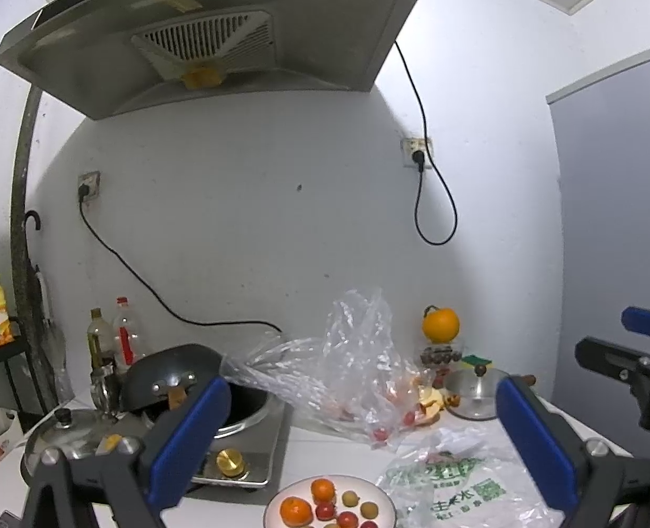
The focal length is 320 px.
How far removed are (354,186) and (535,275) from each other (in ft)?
2.16

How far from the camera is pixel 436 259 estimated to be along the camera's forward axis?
87.2cm

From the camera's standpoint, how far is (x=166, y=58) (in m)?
0.59

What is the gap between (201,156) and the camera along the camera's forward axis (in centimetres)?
81.6

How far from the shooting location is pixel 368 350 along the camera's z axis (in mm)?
580

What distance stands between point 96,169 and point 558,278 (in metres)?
1.57

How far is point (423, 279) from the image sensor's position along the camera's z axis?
87.1cm

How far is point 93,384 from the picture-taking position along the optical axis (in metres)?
0.61

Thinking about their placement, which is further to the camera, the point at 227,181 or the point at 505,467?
the point at 227,181

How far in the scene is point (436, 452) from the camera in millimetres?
420

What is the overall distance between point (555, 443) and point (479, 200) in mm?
939

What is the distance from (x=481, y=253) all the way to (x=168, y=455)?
96.4 centimetres

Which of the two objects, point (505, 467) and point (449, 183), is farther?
point (449, 183)

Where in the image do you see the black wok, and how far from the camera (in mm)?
(178,369), 573 mm

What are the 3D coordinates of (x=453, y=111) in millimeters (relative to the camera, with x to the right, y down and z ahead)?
(381, -480, 860)

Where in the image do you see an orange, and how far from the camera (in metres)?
[441,324], 0.746 metres

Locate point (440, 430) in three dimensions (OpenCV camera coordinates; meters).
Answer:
(0.183, 0.268, 0.446)

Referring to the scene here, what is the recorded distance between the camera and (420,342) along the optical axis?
87.4 cm

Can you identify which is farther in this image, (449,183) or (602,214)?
(449,183)

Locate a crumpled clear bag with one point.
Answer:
[357, 364]
